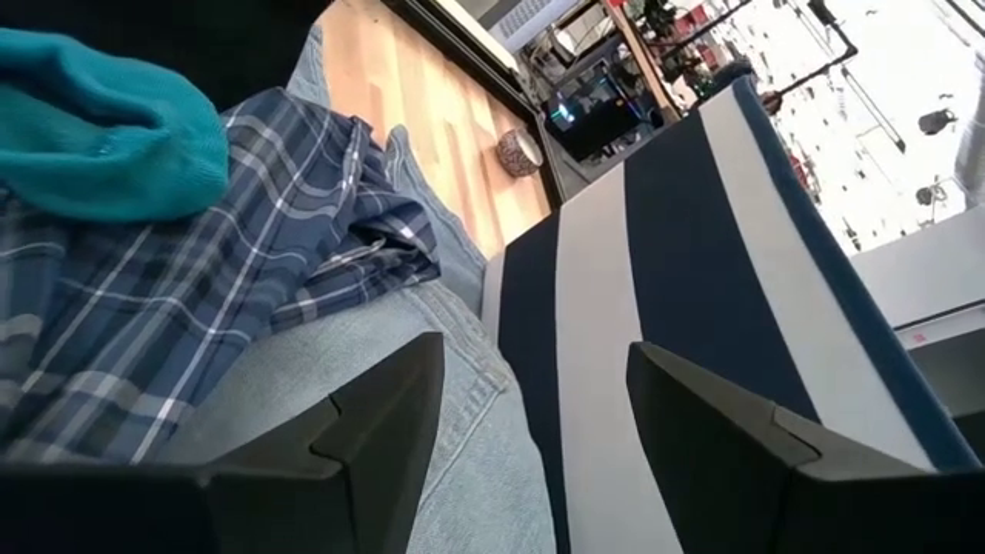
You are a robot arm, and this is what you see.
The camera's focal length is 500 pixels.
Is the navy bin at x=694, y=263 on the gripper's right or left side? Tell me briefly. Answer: Looks like right.
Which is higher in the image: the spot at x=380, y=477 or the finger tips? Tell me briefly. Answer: In the image, the finger tips appear higher than the spot at x=380, y=477.
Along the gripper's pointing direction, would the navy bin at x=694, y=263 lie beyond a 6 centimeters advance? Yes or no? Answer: Yes
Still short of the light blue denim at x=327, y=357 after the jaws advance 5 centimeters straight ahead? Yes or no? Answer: Yes
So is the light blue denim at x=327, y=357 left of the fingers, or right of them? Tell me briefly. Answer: Left, judging by the image.
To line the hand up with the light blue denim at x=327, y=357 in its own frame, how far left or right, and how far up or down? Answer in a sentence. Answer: Go 7.3 centimeters to the left and 4.1 centimeters down.
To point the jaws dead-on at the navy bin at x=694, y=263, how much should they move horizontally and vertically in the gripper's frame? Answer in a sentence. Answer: The sideways and vertical offset from the gripper's axis to the navy bin at x=694, y=263 is 9.8 centimeters to the right and 3.0 centimeters down.
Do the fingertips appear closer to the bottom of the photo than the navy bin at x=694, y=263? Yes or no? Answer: Yes.
